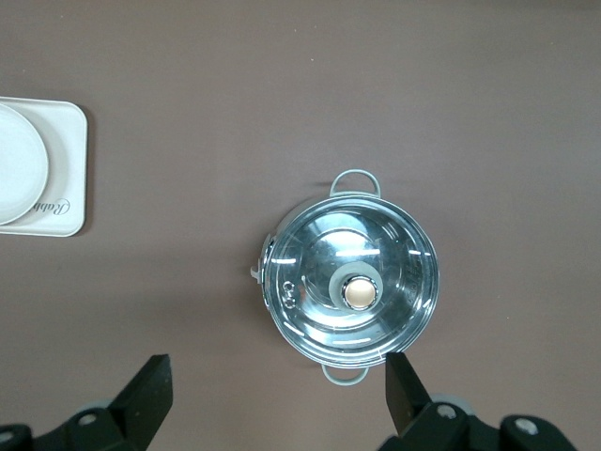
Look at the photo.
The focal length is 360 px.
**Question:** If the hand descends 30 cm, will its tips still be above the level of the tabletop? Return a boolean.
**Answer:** True.

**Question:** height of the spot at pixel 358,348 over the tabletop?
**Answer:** 10.3 cm.

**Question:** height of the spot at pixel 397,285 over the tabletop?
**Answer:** 7.4 cm.

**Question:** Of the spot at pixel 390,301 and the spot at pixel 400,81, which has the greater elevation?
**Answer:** The spot at pixel 390,301.

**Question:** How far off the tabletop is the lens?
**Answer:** 61.8 cm.

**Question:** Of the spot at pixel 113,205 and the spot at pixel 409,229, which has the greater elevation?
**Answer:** The spot at pixel 409,229.

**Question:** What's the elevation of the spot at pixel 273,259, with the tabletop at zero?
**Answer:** 11.6 cm.

